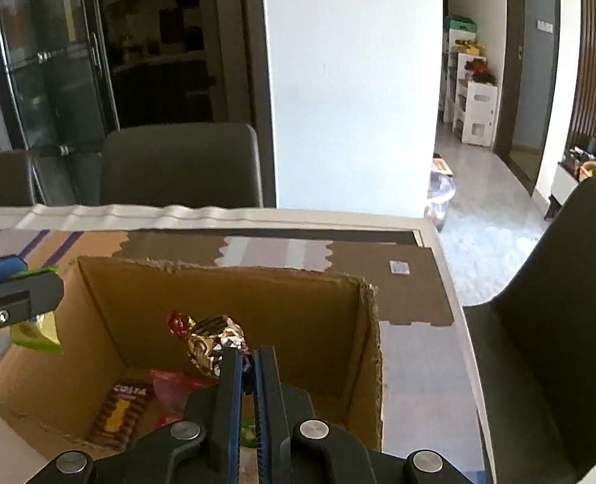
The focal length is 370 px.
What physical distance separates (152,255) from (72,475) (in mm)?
505

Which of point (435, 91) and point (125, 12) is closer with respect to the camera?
point (435, 91)

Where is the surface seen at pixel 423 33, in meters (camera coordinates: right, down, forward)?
(0.442, -0.694, 1.059)

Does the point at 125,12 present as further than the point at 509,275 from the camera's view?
Yes

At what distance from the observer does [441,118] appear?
147.43 inches

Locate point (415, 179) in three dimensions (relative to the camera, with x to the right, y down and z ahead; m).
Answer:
(0.457, -0.241, 1.374)

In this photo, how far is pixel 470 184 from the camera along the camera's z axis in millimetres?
2480

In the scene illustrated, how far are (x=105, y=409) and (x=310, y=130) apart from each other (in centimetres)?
118.4

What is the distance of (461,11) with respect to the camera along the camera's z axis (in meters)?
3.317

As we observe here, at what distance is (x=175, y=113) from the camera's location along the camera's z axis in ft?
10.699

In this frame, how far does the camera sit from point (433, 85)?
115.7 centimetres

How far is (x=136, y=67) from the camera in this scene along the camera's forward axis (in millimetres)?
2999

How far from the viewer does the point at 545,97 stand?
242.4 cm

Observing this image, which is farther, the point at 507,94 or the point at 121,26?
the point at 121,26

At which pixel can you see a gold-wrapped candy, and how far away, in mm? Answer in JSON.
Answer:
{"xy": [211, 340], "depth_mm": 131}

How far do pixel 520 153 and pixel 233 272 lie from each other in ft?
11.746

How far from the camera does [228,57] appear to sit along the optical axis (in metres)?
1.365

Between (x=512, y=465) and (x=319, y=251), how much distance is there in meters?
0.491

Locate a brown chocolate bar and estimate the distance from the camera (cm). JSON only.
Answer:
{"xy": [121, 412], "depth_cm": 28.5}
